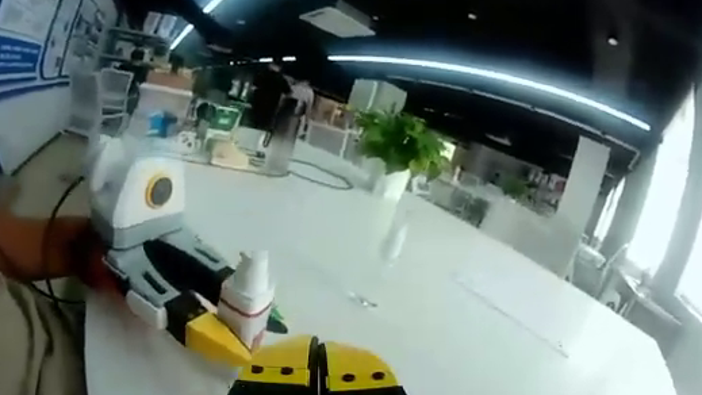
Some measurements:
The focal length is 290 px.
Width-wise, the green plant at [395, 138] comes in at 19.9 centimeters.
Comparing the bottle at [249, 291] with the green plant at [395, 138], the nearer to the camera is the bottle.
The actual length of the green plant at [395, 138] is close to 28.3 centimeters.
